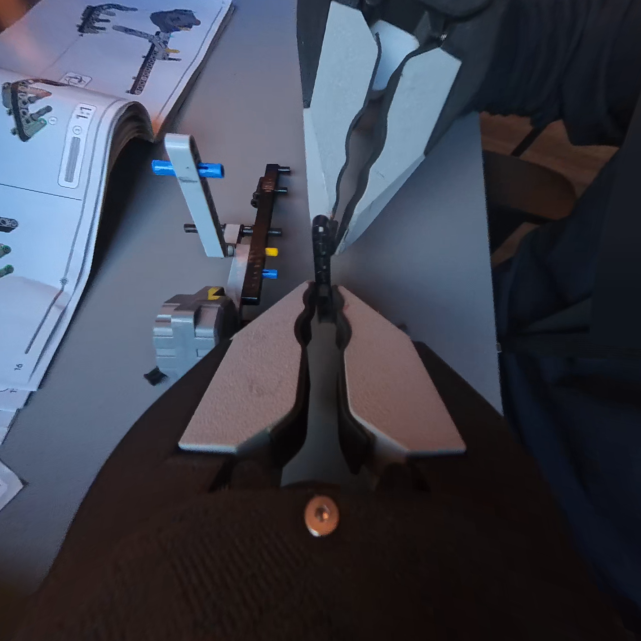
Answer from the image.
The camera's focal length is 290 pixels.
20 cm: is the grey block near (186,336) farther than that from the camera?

No.

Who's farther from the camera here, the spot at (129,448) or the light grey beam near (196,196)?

light grey beam near (196,196)

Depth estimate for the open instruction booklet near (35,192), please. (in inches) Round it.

6

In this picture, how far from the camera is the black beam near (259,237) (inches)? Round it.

6

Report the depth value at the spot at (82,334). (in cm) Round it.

15

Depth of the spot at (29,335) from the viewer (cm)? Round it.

14

